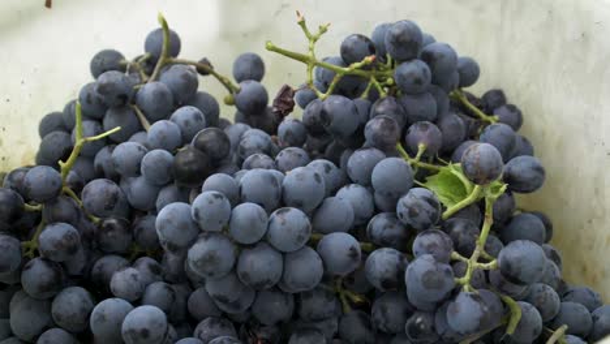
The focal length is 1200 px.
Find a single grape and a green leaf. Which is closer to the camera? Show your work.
Single grape: at (176, 227), depth ≈ 36.9 cm
Green leaf: at (449, 185), depth ≈ 41.2 cm
Compare the depths: 36.9 < 41.2
Closer: single grape
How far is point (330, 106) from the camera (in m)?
0.408
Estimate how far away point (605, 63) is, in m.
0.444
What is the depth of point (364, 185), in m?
0.405
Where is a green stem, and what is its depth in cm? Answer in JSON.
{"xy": [480, 248], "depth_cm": 37.7}
